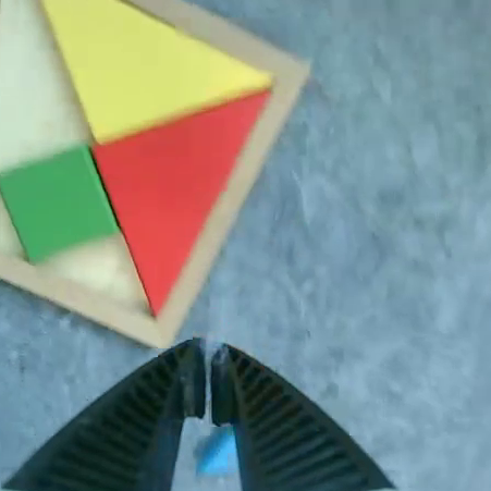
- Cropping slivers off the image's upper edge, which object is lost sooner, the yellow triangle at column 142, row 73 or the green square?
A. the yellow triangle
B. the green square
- A
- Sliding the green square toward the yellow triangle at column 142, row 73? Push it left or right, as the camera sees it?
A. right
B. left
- A
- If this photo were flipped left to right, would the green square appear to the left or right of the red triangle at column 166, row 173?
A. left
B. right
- B
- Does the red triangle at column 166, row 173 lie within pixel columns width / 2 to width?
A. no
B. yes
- A
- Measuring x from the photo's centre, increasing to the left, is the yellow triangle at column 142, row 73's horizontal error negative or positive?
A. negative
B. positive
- B
